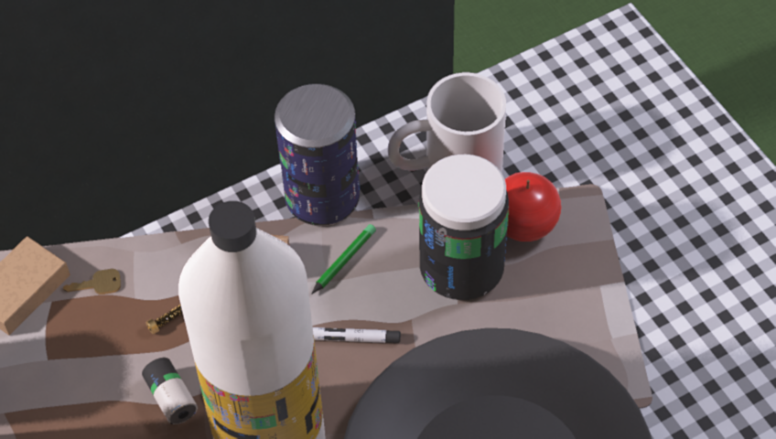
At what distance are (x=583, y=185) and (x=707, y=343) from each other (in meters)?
0.19

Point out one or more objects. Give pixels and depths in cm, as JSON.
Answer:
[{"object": "can", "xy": [317, 154], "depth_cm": 133.4}, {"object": "key", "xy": [99, 283], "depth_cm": 139.2}]

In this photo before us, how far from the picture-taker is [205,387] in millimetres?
1181

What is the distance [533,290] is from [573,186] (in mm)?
117

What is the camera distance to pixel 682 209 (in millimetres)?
1429

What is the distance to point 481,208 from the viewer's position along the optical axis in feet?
4.22

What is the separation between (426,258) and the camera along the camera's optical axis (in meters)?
1.35

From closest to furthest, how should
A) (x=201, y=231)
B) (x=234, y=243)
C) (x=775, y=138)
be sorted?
1. (x=234, y=243)
2. (x=201, y=231)
3. (x=775, y=138)

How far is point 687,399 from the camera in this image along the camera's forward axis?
1323 millimetres

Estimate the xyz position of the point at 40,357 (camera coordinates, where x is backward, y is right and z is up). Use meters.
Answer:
(-1.356, -0.288, -0.114)

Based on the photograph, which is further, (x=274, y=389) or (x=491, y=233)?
(x=491, y=233)

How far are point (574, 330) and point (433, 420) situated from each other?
14.6 centimetres

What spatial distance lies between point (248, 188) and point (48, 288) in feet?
0.65

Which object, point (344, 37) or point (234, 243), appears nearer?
point (234, 243)

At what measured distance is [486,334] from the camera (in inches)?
52.49

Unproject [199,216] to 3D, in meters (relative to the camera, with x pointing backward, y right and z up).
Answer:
(-1.436, -0.165, 0.003)

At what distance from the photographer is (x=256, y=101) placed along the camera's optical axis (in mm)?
1957

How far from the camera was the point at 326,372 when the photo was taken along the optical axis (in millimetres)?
1342
